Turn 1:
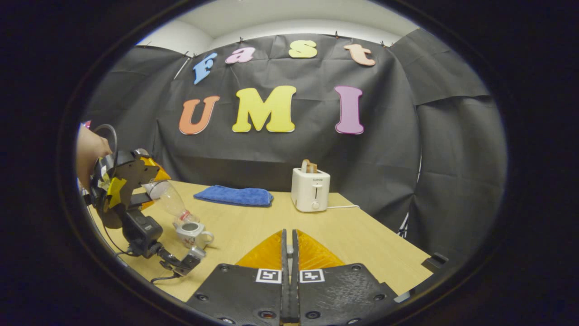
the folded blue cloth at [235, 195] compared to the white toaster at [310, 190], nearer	the white toaster
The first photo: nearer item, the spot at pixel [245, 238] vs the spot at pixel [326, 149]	the spot at pixel [245, 238]
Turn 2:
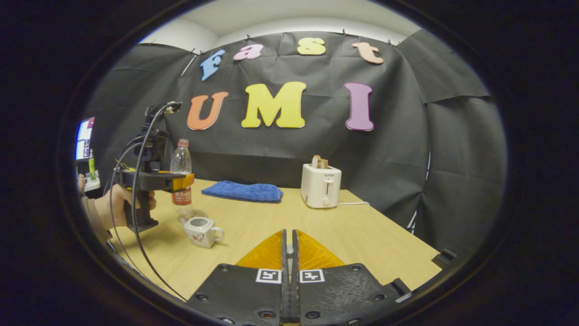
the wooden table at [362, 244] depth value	292 mm
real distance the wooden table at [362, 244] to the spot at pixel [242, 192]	519 mm
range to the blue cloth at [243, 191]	615 mm
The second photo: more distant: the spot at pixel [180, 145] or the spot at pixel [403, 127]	the spot at pixel [403, 127]
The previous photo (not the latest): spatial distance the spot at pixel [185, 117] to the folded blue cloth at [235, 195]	767 mm
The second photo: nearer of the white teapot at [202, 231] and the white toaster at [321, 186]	the white teapot
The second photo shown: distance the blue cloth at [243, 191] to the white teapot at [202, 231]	389 mm
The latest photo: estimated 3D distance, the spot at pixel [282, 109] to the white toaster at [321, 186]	516 mm
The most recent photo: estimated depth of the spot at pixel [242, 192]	608 mm
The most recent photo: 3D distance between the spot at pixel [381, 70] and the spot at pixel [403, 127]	436 mm
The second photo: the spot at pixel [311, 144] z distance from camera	732 mm
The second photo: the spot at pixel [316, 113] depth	712 mm
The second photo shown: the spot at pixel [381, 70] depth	576 mm
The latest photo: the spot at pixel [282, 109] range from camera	745 mm
